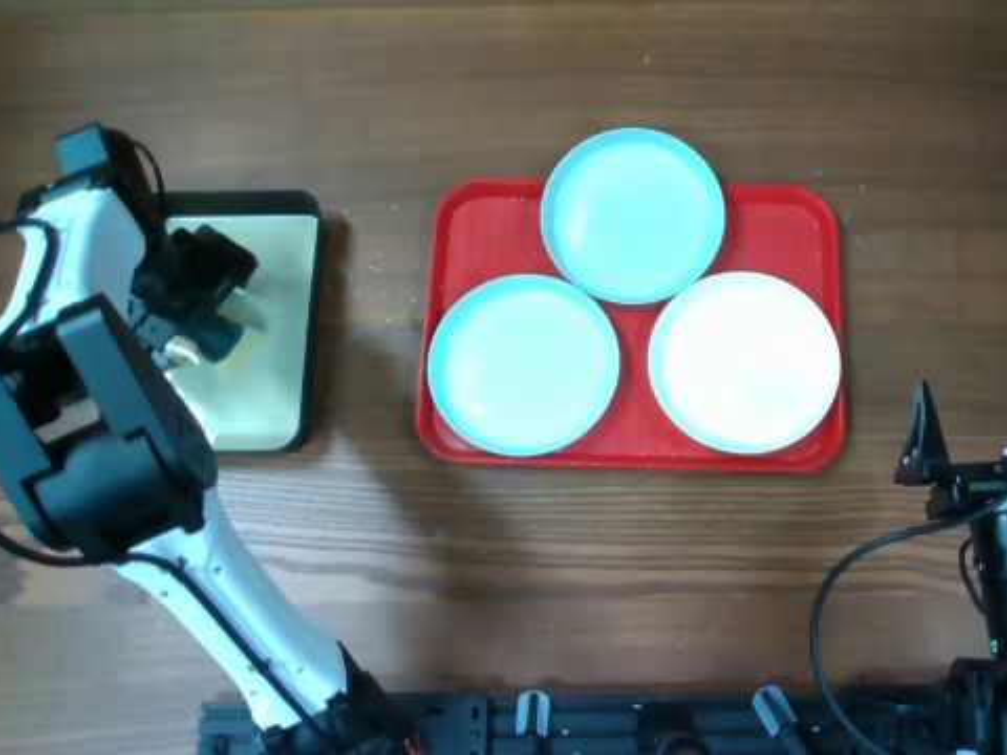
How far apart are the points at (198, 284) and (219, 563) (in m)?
0.35
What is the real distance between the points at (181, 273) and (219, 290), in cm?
5.8
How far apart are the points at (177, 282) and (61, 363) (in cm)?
28.6
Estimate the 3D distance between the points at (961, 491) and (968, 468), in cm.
1.8
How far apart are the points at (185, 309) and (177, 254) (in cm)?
7.0
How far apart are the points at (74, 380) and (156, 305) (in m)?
0.29
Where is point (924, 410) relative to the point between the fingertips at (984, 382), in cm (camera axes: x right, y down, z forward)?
-5.5, 2.0, -2.3
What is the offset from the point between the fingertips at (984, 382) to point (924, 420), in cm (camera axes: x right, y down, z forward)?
-5.7, 2.8, -3.1
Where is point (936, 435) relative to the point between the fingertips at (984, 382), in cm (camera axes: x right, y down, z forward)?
-5.2, 3.8, -4.4
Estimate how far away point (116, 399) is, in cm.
51.6
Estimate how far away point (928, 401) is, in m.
0.72
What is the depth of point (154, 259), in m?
0.75
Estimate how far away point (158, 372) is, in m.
0.55
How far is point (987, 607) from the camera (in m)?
0.68
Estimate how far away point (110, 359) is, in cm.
51.2
